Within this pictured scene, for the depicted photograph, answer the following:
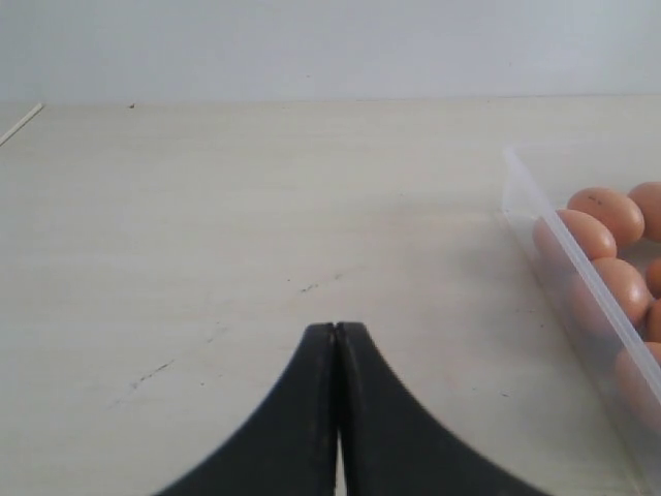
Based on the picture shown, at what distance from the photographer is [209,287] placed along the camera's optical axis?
1.230 feet

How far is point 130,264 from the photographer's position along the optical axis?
0.398m

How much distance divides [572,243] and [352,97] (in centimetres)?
41.1

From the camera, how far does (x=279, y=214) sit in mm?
453

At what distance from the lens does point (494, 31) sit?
2.044 ft

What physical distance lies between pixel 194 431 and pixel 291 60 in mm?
475

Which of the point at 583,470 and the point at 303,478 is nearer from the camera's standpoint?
the point at 303,478

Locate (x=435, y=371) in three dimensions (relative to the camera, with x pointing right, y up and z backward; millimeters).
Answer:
(65, -90, -313)

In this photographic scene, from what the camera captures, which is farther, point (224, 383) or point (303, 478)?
point (224, 383)

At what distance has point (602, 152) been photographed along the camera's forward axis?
0.441m

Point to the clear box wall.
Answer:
[577, 264]

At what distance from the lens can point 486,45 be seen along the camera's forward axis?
632 mm

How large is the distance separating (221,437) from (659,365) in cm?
22.6

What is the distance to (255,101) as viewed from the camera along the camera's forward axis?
66.1cm

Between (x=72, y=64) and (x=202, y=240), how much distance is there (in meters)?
0.366

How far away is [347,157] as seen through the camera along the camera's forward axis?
21.17 inches

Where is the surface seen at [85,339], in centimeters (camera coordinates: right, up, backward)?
(-16.0, -7.5, -33.8)

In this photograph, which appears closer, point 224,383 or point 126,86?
point 224,383
